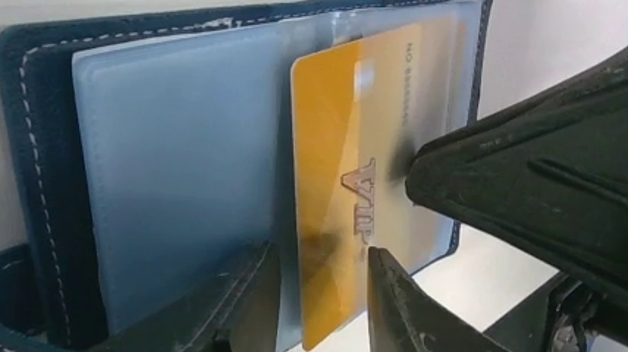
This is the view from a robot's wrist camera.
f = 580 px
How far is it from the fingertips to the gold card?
2.6 cm.

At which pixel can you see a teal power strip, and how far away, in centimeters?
No teal power strip in this image.

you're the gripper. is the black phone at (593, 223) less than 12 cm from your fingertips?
Not in view.

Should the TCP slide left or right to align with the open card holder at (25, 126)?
Left.

